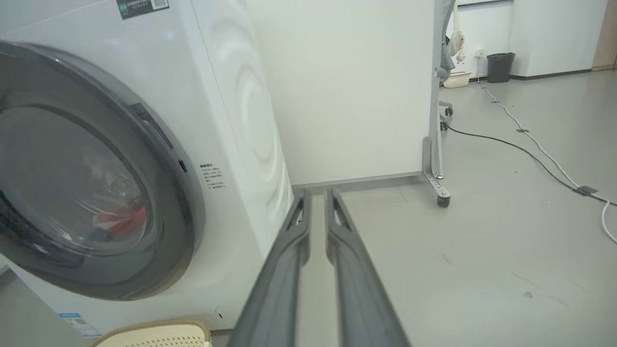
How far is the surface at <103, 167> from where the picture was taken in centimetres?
42
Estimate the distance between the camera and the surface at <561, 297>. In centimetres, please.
51
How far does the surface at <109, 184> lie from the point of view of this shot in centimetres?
45
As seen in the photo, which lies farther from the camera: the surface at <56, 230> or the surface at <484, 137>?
surface at <484, 137>
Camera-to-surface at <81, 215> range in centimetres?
49
